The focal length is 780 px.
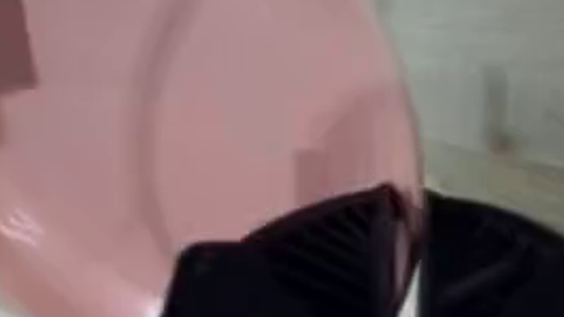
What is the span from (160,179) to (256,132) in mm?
37

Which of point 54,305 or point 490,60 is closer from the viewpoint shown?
point 54,305

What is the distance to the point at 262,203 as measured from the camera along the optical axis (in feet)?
0.760

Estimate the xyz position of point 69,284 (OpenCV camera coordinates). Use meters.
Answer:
(-0.068, 0.041, 0.267)

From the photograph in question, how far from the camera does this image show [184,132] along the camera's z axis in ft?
0.769

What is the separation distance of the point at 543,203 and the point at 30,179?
0.792 feet

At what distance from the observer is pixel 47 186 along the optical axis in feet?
0.862

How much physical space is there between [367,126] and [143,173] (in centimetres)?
8.9

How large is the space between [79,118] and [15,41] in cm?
2.9

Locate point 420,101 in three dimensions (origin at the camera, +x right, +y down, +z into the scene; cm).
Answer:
(7.7, -3.2, 42.8)

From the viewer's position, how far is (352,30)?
181 millimetres

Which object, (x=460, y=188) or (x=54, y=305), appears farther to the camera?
(x=460, y=188)

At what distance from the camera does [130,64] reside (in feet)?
0.768

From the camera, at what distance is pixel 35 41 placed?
24.2 centimetres

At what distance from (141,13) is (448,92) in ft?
0.754

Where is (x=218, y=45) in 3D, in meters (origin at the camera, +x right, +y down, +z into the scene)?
(-0.017, -0.031, 0.214)

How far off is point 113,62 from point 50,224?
64 mm

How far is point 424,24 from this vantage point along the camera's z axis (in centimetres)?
42.0

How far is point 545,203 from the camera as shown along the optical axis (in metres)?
0.379

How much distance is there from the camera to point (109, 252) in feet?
0.859
